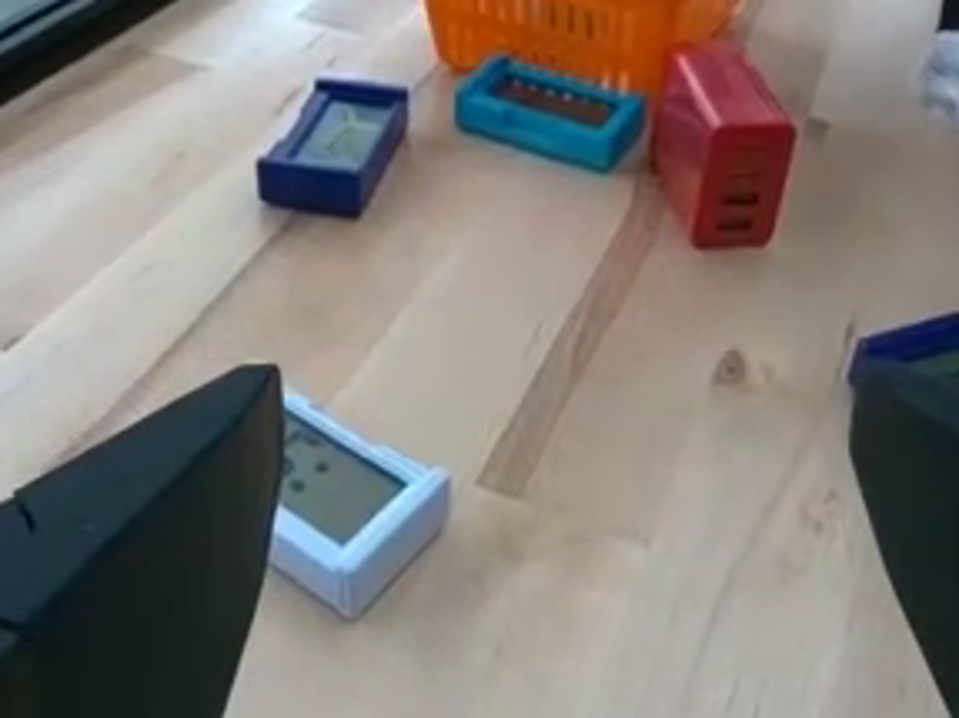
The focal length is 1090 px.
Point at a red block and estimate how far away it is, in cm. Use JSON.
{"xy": [726, 155], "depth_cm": 32.5}
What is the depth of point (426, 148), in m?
0.387
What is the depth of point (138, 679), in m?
0.072
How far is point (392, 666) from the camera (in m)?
0.220
